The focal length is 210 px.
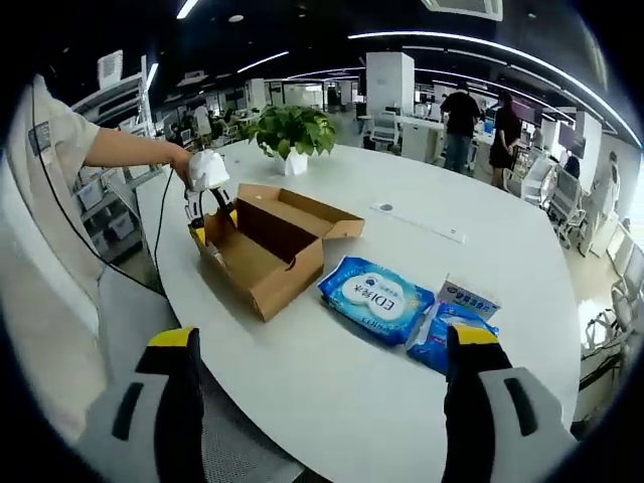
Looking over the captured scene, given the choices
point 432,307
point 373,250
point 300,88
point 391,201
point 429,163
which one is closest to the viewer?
point 432,307

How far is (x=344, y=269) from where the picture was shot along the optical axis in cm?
38.1

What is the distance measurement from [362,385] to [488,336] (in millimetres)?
232

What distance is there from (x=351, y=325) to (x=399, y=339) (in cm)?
8.7

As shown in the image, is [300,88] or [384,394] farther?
[300,88]

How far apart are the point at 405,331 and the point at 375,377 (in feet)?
0.26

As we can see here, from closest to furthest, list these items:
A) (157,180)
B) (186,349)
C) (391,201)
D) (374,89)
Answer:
(186,349), (391,201), (157,180), (374,89)

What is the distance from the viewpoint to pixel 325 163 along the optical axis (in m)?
0.97

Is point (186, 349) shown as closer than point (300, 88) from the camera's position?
Yes

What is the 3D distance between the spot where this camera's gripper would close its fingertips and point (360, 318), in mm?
189

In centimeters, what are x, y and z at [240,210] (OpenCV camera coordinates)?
(-21.4, -7.1, 52.6)

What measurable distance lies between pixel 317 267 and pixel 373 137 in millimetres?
3268

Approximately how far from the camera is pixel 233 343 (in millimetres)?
297

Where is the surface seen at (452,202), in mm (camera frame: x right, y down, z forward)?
(453, -123, 633)

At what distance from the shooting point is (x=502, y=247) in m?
0.44

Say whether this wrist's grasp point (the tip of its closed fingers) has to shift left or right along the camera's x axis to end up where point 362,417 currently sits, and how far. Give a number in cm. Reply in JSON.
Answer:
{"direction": "right", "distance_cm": 4.2}

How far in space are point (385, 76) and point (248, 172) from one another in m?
5.20

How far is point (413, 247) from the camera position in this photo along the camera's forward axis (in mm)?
468

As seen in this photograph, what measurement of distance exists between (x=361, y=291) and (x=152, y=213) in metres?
0.92

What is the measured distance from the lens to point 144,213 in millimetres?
723

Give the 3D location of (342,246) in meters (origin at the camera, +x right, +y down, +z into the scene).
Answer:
(0.047, 0.019, 0.486)

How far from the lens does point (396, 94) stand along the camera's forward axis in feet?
13.54

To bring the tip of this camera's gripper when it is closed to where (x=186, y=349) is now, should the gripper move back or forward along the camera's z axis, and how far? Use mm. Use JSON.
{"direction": "back", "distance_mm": 56}

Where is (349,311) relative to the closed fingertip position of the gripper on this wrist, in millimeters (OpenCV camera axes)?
(31, 58, 185)

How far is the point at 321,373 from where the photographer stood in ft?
0.85

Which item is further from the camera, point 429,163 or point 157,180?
point 429,163

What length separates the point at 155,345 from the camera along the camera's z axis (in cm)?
6.8
